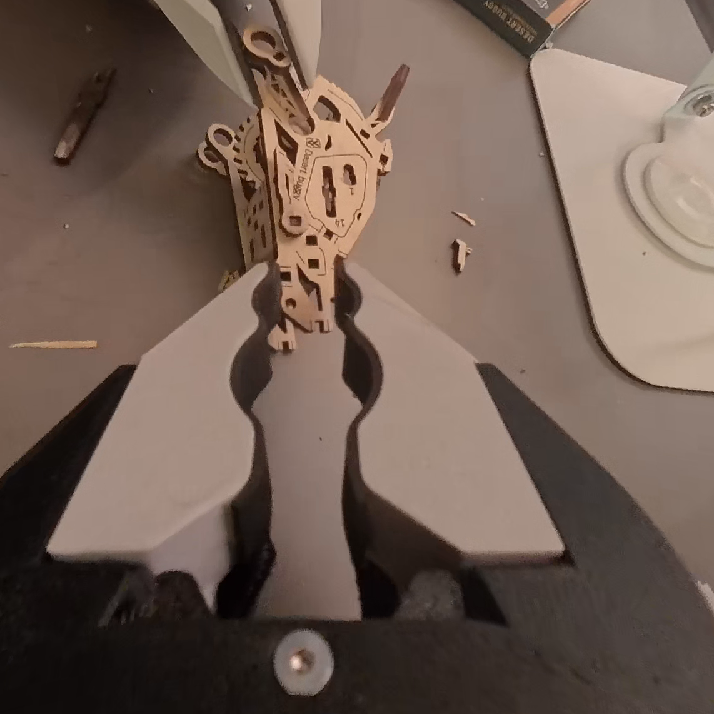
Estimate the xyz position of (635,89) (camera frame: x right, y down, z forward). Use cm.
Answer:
(18.2, -18.1, 33.9)

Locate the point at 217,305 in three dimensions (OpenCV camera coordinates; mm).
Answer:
(-31, -12, 107)

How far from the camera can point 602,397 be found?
9.48 inches

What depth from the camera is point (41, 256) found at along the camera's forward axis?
0.561 feet

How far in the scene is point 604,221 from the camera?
28.0 centimetres

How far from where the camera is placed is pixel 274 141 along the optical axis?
0.517ft

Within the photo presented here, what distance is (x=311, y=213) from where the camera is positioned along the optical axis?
158 mm

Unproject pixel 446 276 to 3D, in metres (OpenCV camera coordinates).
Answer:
(0.039, -0.039, 0.234)

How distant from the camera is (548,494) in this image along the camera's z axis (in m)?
0.076

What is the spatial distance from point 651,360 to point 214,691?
0.257m

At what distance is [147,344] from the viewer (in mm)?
175

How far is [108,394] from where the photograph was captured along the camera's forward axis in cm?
8.4

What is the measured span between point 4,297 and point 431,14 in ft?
0.957

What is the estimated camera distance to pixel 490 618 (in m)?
0.065
